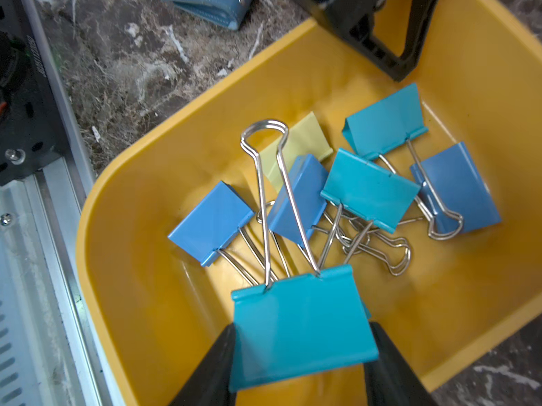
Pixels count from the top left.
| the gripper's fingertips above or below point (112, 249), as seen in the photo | below |
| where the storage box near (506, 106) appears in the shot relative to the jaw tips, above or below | above |
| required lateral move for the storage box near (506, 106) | right |
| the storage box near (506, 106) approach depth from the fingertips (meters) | 0.080 |
